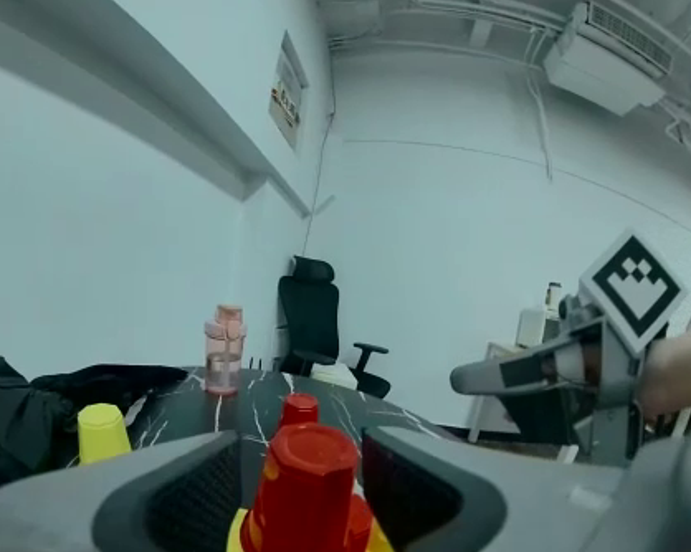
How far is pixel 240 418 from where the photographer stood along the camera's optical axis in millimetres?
352

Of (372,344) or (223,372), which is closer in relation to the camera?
(223,372)

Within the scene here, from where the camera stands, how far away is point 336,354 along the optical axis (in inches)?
64.71

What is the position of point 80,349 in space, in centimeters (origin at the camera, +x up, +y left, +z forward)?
(-16.3, 62.6, 37.0)

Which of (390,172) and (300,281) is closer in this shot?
(300,281)

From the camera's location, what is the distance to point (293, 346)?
4.528 feet

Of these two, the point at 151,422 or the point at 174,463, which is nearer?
the point at 174,463

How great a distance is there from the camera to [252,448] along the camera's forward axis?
0.281 metres

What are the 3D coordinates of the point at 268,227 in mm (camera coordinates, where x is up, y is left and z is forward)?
(252, 379, 1206)

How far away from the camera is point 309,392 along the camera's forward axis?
52.2 centimetres

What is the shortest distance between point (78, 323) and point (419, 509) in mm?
717

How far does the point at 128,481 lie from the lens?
3.9 centimetres

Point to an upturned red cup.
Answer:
[304, 511]

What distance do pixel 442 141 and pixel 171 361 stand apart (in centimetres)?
218.9

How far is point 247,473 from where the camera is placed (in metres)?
0.231

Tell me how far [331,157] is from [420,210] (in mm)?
774

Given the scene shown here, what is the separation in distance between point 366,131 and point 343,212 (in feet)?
2.271

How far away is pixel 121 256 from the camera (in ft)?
1.633
